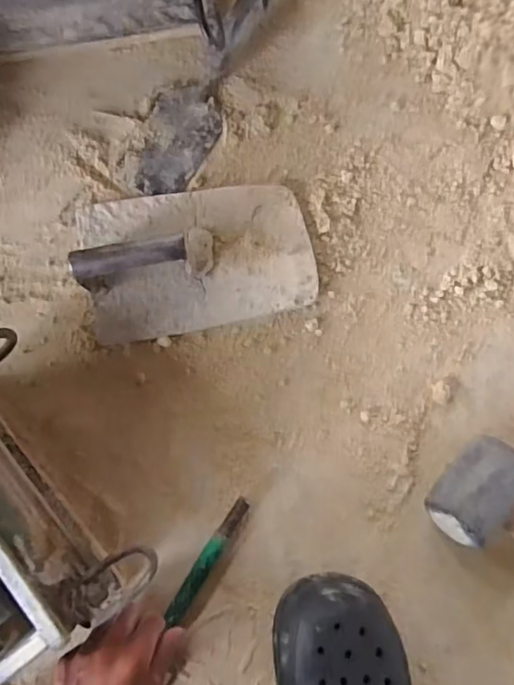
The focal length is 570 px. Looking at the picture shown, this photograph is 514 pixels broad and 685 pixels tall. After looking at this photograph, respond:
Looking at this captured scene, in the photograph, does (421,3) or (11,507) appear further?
(421,3)

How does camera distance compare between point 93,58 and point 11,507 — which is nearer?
point 11,507

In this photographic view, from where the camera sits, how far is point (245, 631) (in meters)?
0.548

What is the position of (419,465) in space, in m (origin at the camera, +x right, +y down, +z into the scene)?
(0.170, 0.129, 0.591)

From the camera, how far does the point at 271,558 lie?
1.837ft

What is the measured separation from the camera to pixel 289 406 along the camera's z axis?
0.577m

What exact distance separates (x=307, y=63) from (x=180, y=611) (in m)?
0.570

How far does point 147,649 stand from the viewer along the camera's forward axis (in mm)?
480

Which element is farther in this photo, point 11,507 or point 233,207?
point 233,207

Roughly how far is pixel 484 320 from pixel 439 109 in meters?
0.226

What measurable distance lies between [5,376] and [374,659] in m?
0.441

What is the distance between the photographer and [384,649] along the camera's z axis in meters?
0.505

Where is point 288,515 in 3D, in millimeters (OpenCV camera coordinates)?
(32, 175, 568)

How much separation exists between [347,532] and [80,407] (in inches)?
11.73

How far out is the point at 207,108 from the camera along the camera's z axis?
58.6 cm

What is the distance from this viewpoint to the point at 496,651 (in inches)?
22.46

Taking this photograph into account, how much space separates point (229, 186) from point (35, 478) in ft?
1.144

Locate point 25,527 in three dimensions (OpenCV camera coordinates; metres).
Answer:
(-0.206, 0.165, 0.498)

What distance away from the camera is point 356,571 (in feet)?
1.861

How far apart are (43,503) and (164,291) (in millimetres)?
236

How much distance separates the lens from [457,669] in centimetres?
56.5
